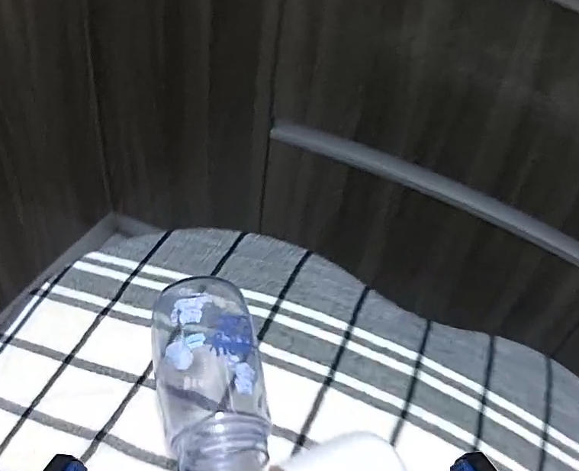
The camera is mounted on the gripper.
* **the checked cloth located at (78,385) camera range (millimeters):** 299
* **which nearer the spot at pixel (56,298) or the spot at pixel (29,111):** spot at pixel (56,298)
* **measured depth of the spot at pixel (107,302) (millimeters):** 361
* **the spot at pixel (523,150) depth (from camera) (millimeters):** 576
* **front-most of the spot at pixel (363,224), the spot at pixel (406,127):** spot at pixel (406,127)
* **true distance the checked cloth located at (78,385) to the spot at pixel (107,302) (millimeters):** 80
